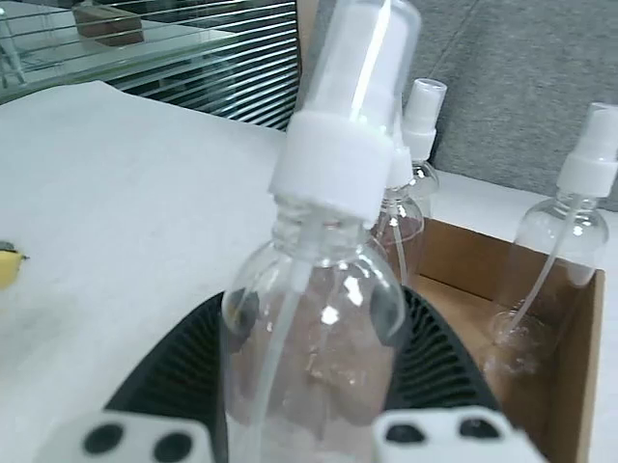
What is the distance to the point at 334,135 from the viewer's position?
0.078 meters

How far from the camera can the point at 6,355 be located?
0.870ft

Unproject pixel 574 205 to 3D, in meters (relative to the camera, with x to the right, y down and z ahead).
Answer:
(0.134, -0.014, 0.229)

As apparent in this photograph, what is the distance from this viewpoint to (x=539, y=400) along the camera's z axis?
0.240m

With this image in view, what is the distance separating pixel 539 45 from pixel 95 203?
0.419 metres

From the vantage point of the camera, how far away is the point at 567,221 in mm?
230

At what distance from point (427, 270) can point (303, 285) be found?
0.253m

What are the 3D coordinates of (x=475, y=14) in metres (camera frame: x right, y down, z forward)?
(0.137, -0.189, 0.381)

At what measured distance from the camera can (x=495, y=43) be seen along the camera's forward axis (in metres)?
0.380

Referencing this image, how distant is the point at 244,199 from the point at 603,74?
0.325m

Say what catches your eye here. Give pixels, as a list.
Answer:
- thin dip tube (271, 358)

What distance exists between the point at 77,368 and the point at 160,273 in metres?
0.092

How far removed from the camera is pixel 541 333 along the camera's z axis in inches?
10.35

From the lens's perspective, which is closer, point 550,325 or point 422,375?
point 422,375

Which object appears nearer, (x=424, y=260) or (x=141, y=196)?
(x=424, y=260)

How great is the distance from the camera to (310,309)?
8.8 centimetres

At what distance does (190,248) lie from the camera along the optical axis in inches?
14.19

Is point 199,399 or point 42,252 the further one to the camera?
point 42,252
